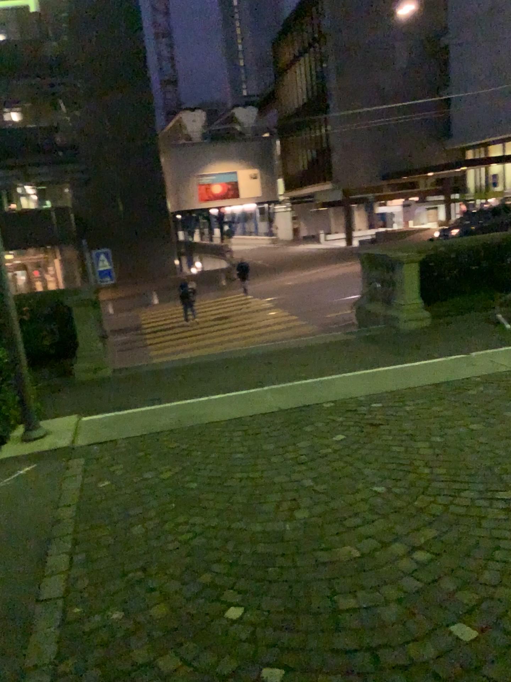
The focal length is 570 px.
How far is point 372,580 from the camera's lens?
7.97 ft

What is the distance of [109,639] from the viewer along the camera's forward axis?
2.24 m

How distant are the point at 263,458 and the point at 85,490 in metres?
1.17

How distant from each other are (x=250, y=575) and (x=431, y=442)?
1.74m

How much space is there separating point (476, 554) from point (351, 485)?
35.3 inches

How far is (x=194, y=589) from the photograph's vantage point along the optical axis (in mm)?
2496

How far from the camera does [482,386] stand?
15.5 feet

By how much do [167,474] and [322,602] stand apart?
1.64 metres

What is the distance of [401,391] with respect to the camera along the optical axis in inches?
193

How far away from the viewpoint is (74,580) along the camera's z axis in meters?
2.65

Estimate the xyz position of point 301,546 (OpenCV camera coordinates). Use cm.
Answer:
(22, 103, 275)

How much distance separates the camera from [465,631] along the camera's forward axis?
2096 millimetres

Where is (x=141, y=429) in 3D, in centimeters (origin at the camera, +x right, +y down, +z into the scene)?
(-92, 78, 462)

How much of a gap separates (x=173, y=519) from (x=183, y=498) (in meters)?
0.25

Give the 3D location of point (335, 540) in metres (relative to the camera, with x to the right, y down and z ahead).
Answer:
(0.39, 1.01, 2.77)

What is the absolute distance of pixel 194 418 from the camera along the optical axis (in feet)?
15.6

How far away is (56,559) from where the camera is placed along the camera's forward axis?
9.32ft
